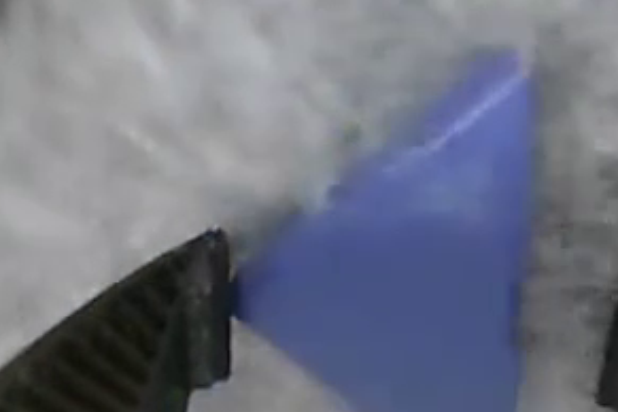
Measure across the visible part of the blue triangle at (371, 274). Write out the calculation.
Actual span ≈ 3.1 cm
Edge pixels: (242, 265), (519, 286)
Span in the image = √((519 − 242)² + (286 − 265)²) = 278 px
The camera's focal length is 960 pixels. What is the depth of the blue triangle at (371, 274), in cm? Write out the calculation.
Depth = focal length × actual span ÷ span in the image = 960 × 3.1 ÷ 278 = 10.7 cm
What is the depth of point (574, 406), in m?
0.124
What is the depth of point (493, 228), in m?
0.102
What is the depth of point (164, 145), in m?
0.111
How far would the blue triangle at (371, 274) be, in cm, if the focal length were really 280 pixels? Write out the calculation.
Depth = focal length × actual span ÷ span in the image = 280 × 3.1 ÷ 278 = 3.1 cm
